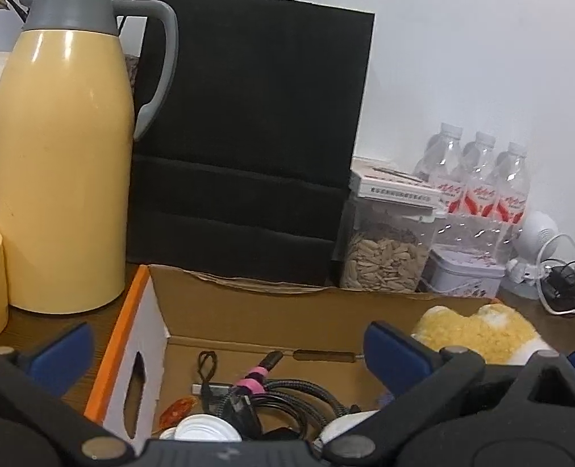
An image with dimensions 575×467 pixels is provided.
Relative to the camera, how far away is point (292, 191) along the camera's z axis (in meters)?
0.47

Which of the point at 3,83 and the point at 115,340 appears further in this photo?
the point at 3,83

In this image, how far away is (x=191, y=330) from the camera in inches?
13.38

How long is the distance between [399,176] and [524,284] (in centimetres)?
33.1

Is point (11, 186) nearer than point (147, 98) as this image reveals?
Yes

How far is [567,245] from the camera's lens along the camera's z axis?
25.43 inches

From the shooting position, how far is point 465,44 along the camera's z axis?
544 millimetres

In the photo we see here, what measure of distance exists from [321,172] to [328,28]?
0.523 feet

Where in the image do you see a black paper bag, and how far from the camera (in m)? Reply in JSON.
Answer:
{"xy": [250, 136], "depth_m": 0.455}

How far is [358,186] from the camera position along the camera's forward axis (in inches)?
17.25

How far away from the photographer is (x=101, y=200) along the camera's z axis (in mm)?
337

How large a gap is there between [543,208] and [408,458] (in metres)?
0.73

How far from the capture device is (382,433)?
0.07 meters

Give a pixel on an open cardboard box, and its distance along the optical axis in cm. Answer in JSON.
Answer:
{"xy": [126, 330], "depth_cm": 23.3}

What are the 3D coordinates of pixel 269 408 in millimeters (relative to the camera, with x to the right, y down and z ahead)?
(-10, 125, 286)

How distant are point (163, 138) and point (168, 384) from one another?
274 millimetres

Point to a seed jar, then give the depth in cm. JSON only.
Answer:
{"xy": [386, 250], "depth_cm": 49.0}

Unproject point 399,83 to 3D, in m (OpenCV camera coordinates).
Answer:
(0.162, -0.207, 0.556)

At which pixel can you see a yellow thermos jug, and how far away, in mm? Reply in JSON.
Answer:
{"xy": [62, 182], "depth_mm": 305}

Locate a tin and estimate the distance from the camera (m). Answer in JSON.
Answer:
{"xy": [466, 278], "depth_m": 0.507}

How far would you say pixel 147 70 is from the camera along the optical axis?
1.395ft

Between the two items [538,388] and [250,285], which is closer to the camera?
[538,388]

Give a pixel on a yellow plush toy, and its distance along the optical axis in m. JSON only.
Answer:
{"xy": [477, 332], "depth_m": 0.259}
